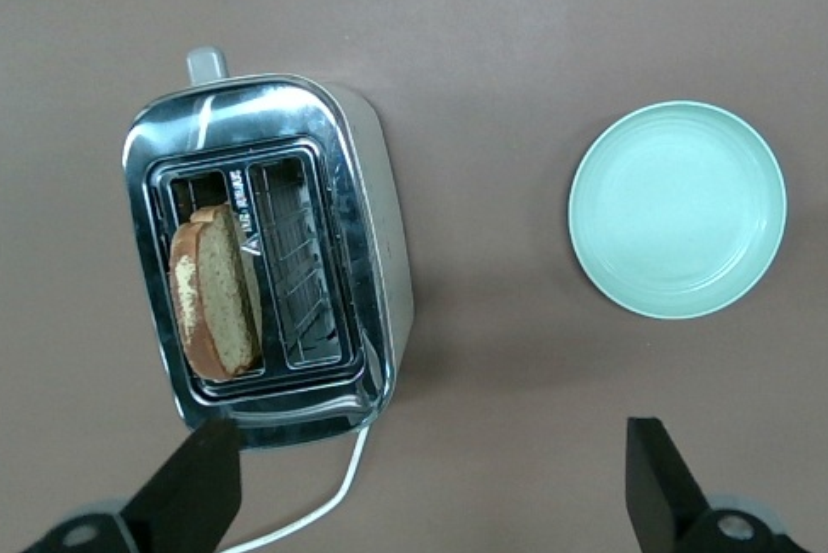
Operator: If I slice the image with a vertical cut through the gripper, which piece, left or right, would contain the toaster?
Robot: left
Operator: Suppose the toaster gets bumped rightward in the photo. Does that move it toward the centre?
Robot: yes
